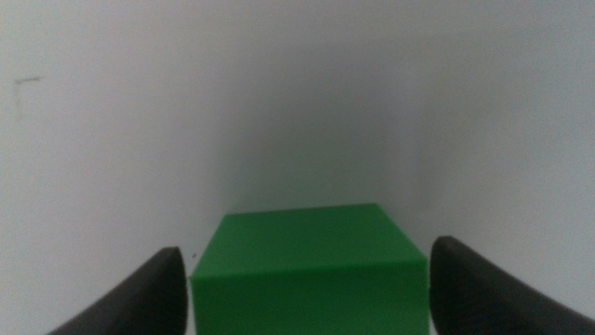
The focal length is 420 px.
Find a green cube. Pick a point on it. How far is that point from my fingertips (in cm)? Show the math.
Where the fingertips would meet: at (315, 270), depth ≈ 11.9 cm
Green cube: at (310, 271), depth ≈ 9.7 cm
Forward = object depth − fingertip depth = 9.7 − 11.9 = -2.2 cm
Right of the fingertips ≈ -0.2 cm
Down from the fingertips ≈ -0.5 cm
Straight-line distance = √(forward² + right² + down²) = √((-2.2)² + (-0.2)² + (-0.5)²) = 2.3 cm
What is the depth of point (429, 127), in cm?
13.9
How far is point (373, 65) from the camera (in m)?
0.136
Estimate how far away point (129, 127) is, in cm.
13.5
